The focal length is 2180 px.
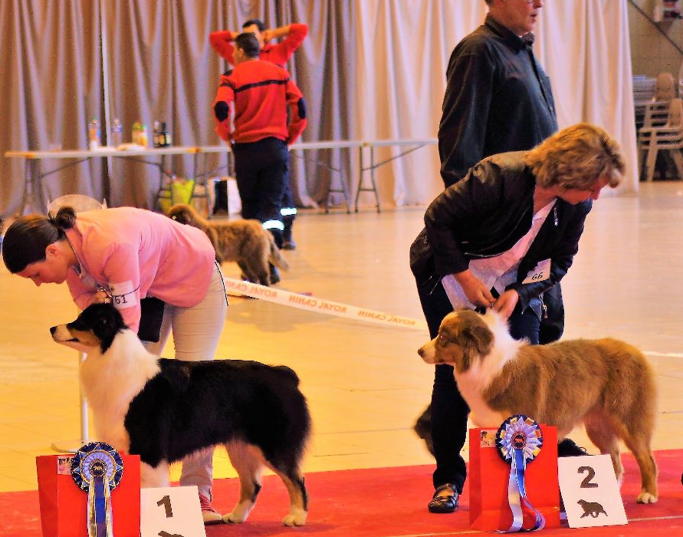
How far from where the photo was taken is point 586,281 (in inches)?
660

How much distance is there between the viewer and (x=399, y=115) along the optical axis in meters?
31.1

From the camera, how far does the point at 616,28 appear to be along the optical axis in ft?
105

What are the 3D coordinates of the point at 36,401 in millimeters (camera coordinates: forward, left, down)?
(10397, 1454, 634)

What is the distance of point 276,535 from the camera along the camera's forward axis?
6611 millimetres

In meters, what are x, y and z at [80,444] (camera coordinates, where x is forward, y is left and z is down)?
(8.81, 1.05, 0.71)

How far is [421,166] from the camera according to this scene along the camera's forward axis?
1237 inches

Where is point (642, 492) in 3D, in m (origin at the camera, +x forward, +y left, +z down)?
(7.18, -0.99, 0.74)

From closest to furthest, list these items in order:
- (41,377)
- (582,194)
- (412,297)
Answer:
(582,194), (41,377), (412,297)

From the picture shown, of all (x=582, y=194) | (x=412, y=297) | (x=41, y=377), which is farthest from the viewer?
(x=412, y=297)

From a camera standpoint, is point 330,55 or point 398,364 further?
point 330,55

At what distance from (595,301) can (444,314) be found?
8022mm

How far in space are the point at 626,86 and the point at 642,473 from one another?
25594 mm

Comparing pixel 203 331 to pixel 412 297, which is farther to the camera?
pixel 412 297

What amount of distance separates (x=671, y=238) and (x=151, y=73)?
10.2 metres

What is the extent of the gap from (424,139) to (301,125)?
12484 mm

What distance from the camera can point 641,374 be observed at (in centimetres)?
712

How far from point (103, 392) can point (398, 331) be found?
7397 millimetres

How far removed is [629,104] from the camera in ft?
106

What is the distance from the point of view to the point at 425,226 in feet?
23.1

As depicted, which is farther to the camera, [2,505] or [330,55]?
[330,55]

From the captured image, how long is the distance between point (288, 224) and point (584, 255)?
2957mm

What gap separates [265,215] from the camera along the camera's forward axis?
17472 millimetres
